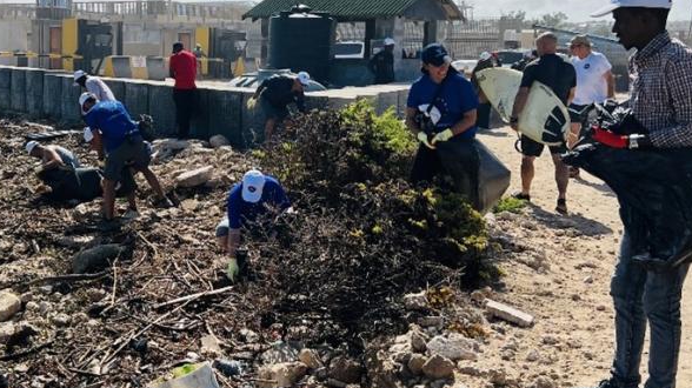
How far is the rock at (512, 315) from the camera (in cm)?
469.1
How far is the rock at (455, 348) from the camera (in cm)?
397.5
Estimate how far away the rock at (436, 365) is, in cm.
376.0
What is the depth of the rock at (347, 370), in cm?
425.4
